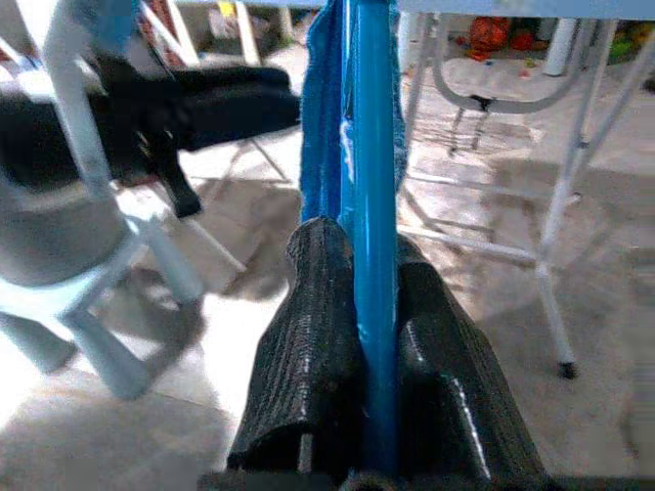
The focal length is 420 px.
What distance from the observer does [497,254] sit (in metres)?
1.09

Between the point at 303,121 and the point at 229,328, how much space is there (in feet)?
3.01

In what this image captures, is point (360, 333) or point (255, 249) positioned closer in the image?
point (360, 333)

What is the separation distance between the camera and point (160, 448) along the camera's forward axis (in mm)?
836

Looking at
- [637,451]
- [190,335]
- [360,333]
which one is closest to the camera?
[360,333]

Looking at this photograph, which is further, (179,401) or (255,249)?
(255,249)

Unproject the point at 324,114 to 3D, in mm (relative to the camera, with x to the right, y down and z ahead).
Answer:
(-1, -46, 150)

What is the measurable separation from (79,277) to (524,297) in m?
0.97

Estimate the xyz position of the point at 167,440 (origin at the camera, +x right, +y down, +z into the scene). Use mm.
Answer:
(-326, 406, 844)

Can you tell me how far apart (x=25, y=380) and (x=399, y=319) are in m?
1.21

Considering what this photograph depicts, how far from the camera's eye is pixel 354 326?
0.201 ft

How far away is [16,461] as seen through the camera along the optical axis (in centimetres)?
85.1

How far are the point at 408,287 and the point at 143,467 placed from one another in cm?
94.4

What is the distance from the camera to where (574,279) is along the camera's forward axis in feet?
3.30

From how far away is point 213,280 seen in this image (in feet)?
3.70

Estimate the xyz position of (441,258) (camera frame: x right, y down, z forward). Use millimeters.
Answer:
(303, 46, 1108)

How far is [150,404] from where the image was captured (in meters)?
0.90

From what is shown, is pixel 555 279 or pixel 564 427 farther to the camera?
pixel 555 279

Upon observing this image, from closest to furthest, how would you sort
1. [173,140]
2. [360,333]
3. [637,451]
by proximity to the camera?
1. [360,333]
2. [173,140]
3. [637,451]

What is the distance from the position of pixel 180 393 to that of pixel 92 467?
20.5 cm

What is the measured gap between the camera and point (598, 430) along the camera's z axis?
0.79 m

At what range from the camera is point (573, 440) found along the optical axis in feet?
2.56

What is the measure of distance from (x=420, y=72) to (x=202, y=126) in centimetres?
78.7
